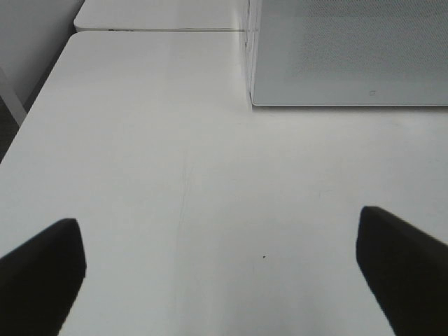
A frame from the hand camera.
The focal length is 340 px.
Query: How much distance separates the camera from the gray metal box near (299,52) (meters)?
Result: 0.45
